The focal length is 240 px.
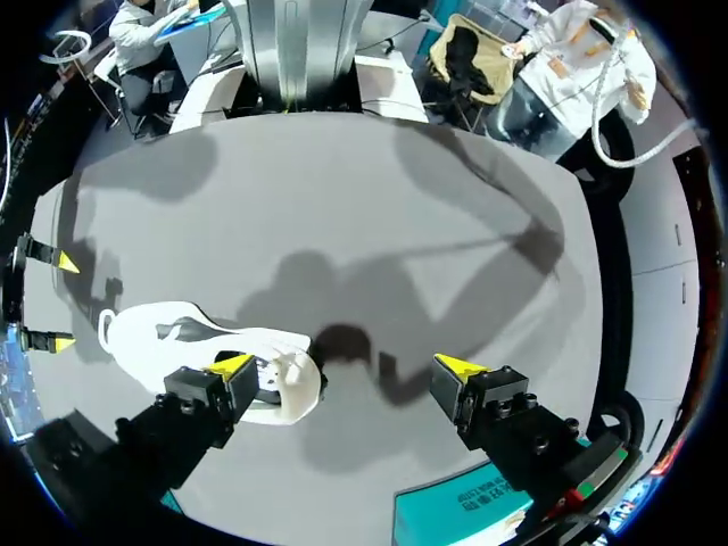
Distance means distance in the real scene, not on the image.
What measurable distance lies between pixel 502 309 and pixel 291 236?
32.7 cm

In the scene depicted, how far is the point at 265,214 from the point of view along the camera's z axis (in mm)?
288

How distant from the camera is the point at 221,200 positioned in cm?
28.0

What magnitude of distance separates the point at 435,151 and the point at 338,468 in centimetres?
50.1

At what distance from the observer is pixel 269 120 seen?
1.012 feet

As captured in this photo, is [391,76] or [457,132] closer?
[457,132]

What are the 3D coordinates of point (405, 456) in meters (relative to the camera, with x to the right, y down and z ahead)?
(0.071, 0.265, 0.266)

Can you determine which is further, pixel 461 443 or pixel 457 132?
pixel 457 132

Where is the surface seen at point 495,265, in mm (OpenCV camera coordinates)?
(217, -11, 333)

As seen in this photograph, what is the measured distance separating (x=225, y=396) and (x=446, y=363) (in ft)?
0.291

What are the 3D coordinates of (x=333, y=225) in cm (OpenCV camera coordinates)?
(-2.8, -5.9, 30.0)

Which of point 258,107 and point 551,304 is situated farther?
point 258,107

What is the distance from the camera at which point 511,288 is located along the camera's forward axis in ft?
1.092

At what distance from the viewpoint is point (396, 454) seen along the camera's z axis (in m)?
0.265

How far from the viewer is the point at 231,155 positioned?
0.291 m

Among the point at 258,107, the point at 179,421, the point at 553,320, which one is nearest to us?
the point at 179,421

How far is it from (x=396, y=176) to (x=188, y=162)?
0.324 metres

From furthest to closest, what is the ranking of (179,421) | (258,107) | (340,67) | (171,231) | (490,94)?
(490,94) > (258,107) > (340,67) > (171,231) > (179,421)

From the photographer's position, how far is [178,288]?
0.254 metres

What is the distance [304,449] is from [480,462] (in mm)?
304

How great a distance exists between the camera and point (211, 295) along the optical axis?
261 mm

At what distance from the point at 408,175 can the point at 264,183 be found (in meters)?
0.206

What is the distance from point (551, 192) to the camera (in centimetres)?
39.8
